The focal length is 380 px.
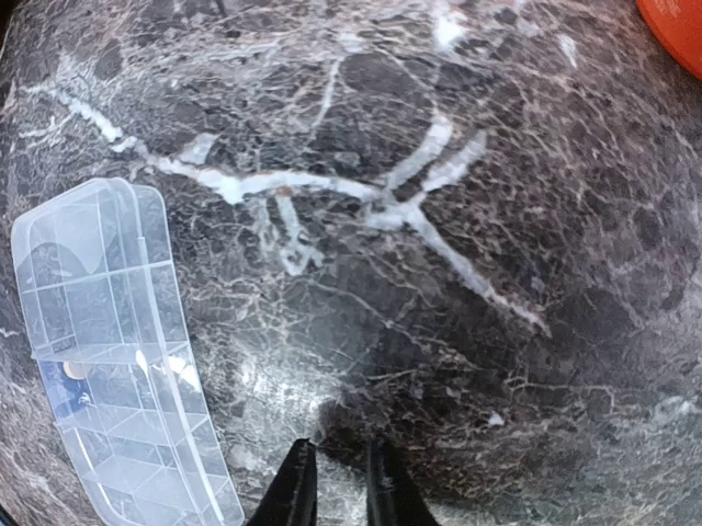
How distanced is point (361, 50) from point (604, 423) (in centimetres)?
11.7

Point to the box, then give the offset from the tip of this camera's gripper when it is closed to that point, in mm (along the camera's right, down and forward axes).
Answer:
(111, 351), offset (-83, -20, 22)

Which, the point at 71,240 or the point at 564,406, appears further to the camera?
the point at 71,240

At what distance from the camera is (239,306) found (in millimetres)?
101

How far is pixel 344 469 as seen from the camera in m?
0.10

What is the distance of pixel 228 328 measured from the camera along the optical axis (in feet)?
0.34

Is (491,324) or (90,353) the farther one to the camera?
(90,353)

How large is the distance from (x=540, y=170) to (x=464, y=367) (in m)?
0.05

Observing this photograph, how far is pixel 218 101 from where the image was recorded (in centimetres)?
9.5

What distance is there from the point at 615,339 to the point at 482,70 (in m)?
0.07

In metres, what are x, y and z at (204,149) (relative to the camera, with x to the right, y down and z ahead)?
(-0.038, -0.032, 0.098)

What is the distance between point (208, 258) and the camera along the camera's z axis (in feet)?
0.33

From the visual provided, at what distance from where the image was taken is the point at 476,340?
0.09 m

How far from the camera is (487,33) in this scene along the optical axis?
7.5 centimetres

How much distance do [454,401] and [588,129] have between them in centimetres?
7.5

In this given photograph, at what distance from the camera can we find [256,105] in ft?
0.30

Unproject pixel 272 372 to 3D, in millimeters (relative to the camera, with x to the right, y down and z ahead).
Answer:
(-19, 30, 100)

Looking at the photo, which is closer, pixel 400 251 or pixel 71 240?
pixel 400 251
